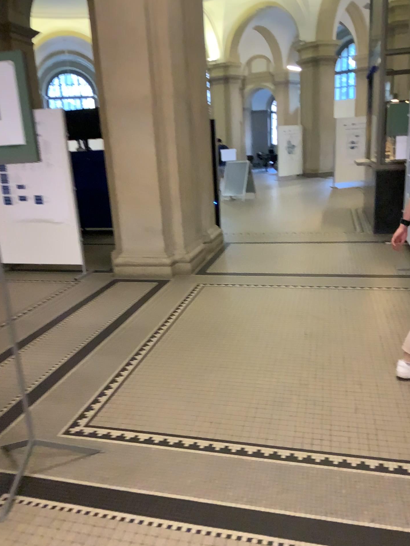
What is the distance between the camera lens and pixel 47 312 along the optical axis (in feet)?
13.8

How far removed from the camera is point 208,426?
242 cm

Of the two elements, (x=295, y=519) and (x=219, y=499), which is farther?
(x=219, y=499)

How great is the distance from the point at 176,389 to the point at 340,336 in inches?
53.0

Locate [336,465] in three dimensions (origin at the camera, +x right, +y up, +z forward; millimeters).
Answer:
(588, -864, 2073)

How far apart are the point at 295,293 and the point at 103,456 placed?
264 cm

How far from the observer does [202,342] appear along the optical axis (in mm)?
3412

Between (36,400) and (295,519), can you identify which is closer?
(295,519)

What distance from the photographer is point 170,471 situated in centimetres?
210

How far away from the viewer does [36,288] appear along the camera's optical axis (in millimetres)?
4966

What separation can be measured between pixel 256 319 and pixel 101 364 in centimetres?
133

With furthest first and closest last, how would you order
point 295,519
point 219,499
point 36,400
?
point 36,400
point 219,499
point 295,519

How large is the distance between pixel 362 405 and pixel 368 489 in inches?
25.5

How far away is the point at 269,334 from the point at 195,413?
1.16 m

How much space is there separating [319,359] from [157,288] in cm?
213

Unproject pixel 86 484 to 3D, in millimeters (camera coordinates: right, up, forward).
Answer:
(-527, -939, 2044)

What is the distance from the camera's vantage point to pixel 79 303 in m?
4.39

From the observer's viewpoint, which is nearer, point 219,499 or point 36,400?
point 219,499

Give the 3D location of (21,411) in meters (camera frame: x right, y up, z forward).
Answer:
(-1.04, -0.79, 2.62)

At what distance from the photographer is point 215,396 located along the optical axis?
2698 millimetres

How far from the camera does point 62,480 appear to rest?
208 cm

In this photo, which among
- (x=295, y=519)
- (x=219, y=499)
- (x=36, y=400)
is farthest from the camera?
(x=36, y=400)

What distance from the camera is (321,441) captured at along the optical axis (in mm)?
2240
